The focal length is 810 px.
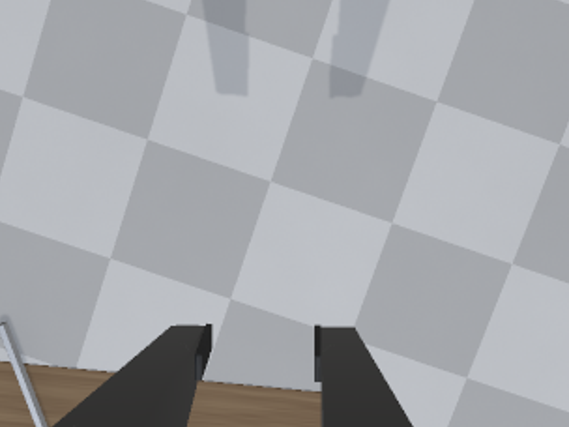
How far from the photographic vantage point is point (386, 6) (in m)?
0.209

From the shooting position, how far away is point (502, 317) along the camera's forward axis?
0.739 ft

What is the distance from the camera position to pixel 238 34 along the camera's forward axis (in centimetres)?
21.3

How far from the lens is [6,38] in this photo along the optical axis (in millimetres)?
216

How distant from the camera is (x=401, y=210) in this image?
0.220 meters
